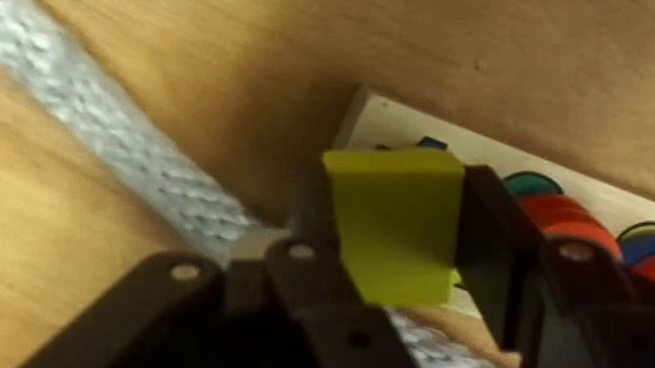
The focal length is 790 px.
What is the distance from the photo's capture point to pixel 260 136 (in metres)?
0.229

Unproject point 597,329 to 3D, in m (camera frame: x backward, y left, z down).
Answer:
(-0.105, -0.033, 0.018)

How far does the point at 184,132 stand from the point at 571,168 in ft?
0.387

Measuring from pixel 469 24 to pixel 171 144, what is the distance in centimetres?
9.1

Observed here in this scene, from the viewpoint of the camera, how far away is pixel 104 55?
0.694 ft

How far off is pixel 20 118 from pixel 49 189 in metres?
0.023

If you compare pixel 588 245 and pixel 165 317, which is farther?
pixel 588 245

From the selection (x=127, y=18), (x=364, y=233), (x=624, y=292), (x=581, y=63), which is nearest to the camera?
(x=624, y=292)

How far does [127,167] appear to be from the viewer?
0.213 m

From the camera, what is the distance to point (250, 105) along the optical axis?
22.5cm

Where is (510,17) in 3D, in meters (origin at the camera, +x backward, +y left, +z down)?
(-0.230, -0.052, -0.048)

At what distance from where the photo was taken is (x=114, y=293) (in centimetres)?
11.4

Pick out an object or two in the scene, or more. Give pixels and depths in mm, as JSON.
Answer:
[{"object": "yellow block", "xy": [395, 211], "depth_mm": 167}]

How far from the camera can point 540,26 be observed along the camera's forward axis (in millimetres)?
233

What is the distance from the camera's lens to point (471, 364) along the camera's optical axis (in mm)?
259

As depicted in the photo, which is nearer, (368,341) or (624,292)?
(368,341)

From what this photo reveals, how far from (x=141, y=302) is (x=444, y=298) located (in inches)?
3.35

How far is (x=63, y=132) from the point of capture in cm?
21.7
